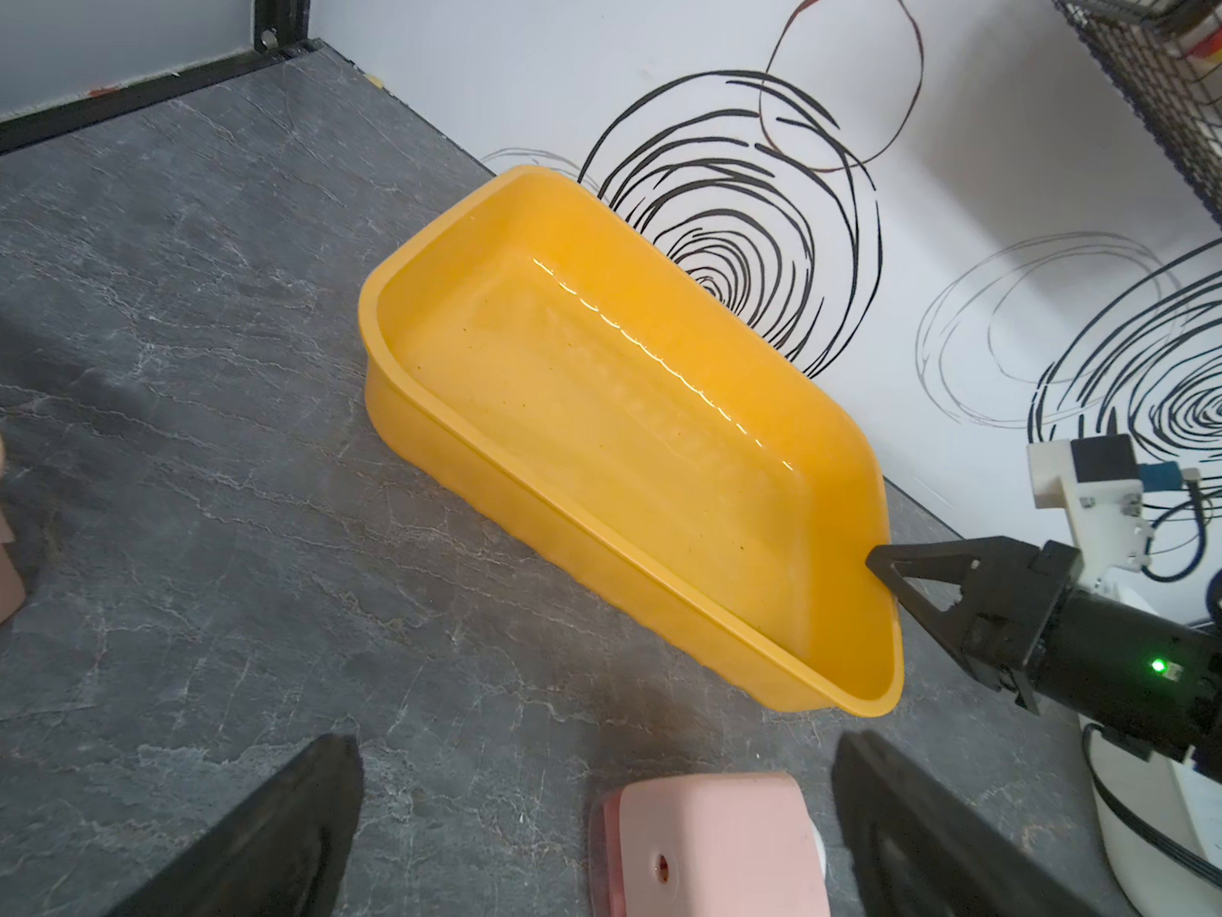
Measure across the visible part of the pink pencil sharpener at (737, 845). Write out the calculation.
True size ≈ 10.0 cm
Edge pixels: (589, 845), (821, 845)
Size in the image = 821 - 589 = 232 px
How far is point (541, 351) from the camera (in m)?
0.371
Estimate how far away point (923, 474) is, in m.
0.610
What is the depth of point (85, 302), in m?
0.235
